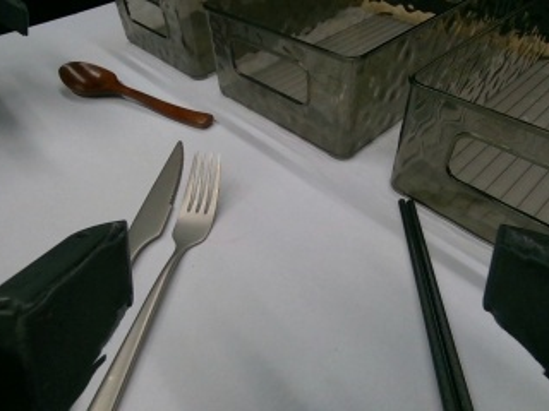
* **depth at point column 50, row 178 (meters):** 0.275
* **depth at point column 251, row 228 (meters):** 0.228
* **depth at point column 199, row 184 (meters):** 0.257
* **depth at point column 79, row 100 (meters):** 0.354
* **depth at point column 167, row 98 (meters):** 0.345
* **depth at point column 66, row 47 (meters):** 0.443
